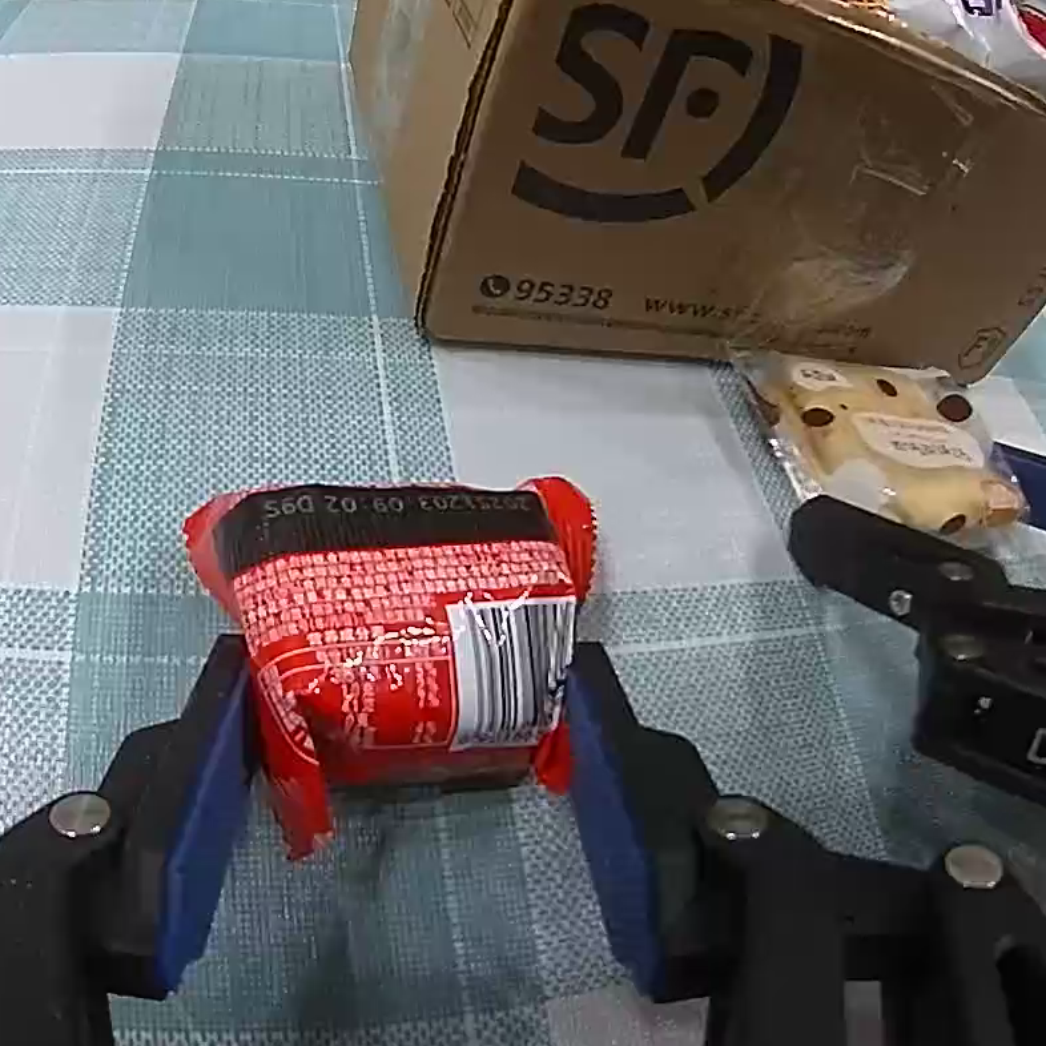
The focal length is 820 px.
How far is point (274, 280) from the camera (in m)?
0.201
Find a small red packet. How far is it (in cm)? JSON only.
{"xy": [405, 620], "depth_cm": 11.2}
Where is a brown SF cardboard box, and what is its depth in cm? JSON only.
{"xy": [627, 145], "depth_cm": 15.1}
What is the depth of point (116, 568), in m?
0.143
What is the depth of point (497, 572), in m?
0.121
